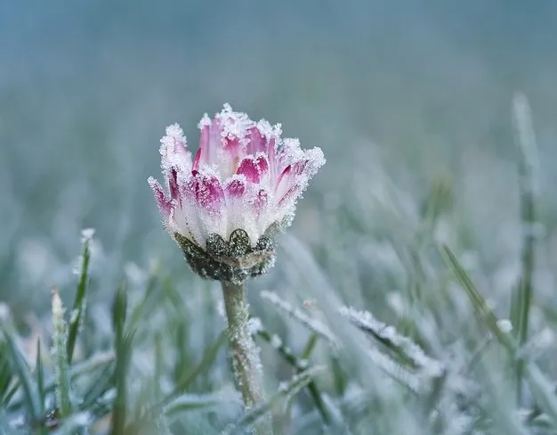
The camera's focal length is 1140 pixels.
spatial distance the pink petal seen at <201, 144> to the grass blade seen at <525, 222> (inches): 1.6
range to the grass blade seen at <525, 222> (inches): 5.1
